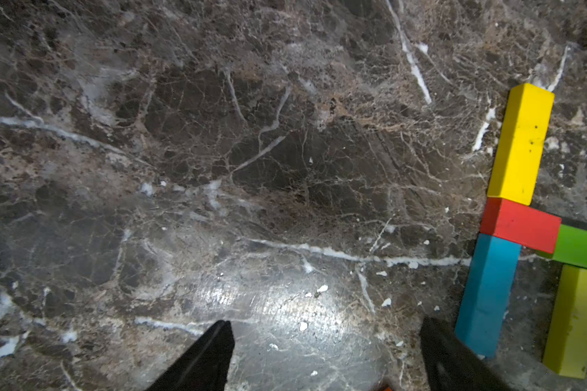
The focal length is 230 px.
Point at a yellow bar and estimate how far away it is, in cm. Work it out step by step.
Pixel: (531, 100)
Opposite edges: (508, 199), (534, 86)
Span in the image = √((534 - 508)² + (199 - 86)²) = 116 px
Physical span ≈ 8.9 cm
Depth = focal length × physical span / span in the image = 230 × 8.9 / 116 = 17.6 cm
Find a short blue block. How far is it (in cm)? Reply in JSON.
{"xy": [485, 300], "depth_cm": 18.6}
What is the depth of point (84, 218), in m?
0.157
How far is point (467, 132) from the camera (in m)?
0.198
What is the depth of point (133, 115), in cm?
16.0
